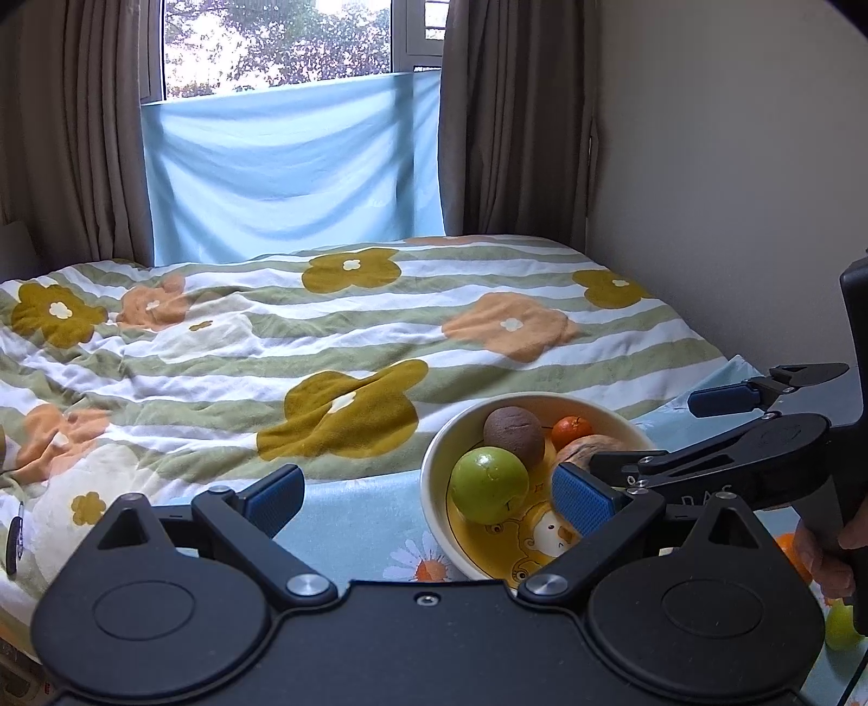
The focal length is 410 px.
Does the green apple seen at (x=489, y=481) or the floral striped duvet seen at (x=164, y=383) sit farther from the camera? Answer in a sentence.
=> Of the green apple seen at (x=489, y=481) and the floral striped duvet, the more distant from the viewpoint is the floral striped duvet.
how wide the green apple seen at (x=489, y=481) is? Roughly is fine. Answer in a sentence.
=> From the image, the width of the green apple seen at (x=489, y=481) is estimated at 2 inches.
If you measured straight from the floral striped duvet seen at (x=164, y=383) to the green apple seen at (x=489, y=481) with a ruler, what would you get? Roughly is fine. Answer in a sentence.
=> As the crow flies, the floral striped duvet seen at (x=164, y=383) to the green apple seen at (x=489, y=481) is 29 inches.
